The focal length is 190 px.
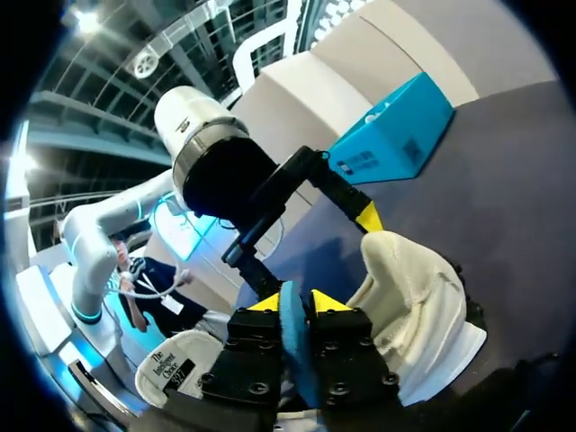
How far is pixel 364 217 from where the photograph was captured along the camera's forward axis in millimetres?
139

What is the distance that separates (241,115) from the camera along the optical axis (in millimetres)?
1631

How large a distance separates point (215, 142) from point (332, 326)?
0.385 feet

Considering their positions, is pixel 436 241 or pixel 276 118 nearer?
pixel 436 241

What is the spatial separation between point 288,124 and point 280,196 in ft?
5.531

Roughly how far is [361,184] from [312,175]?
43.9 centimetres

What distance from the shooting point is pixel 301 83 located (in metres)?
1.450

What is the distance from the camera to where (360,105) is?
166.7 cm

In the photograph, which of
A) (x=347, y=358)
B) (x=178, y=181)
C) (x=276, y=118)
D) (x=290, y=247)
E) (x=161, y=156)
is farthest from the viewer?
(x=161, y=156)

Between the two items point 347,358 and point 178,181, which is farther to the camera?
point 178,181

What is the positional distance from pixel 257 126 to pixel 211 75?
4.299 metres

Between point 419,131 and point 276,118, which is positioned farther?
point 276,118

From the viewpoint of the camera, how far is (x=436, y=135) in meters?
0.319

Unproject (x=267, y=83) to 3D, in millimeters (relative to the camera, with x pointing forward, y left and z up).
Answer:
(1410, 308, 1294)

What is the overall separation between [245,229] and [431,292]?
15.4 cm

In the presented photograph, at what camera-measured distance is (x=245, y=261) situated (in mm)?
167

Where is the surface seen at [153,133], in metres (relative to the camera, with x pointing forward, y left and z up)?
(3.899, 4.365, 2.610)

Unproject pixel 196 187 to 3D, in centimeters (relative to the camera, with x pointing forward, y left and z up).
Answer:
(10.9, 6.8, 2.2)

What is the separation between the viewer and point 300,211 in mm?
1990

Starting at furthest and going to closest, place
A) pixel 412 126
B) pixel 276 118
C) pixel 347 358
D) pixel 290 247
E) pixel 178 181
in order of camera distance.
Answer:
1. pixel 276 118
2. pixel 290 247
3. pixel 412 126
4. pixel 178 181
5. pixel 347 358

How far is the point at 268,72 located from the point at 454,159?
5.864 ft

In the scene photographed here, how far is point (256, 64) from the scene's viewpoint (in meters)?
4.320

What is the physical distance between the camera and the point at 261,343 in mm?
66
